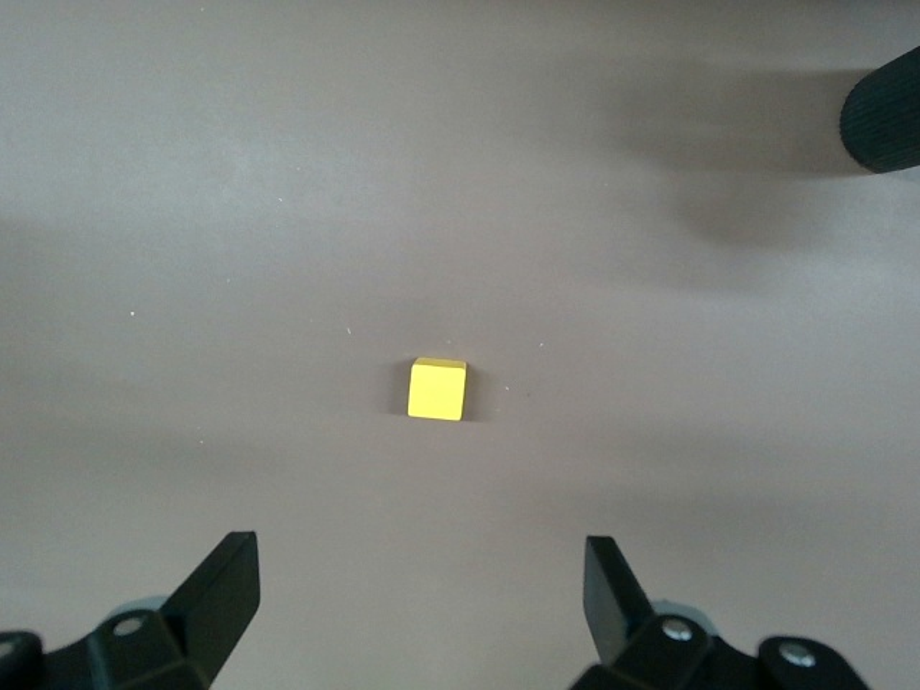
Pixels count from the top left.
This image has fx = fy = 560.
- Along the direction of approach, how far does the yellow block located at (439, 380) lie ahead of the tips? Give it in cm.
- About 34.6 cm
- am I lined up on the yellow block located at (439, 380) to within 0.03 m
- Yes
